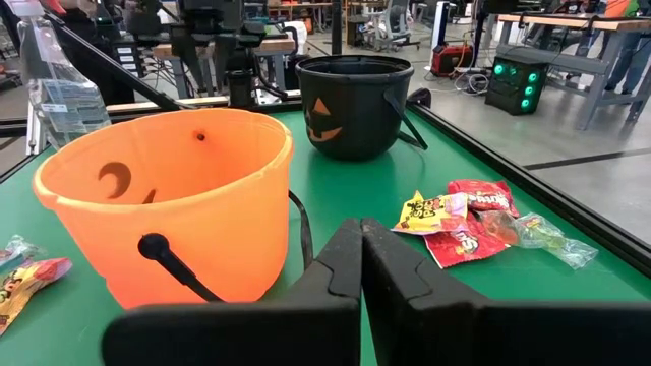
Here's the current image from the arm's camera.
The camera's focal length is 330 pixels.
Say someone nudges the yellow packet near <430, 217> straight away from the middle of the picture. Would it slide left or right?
right
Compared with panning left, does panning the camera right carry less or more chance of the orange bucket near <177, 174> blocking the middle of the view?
less
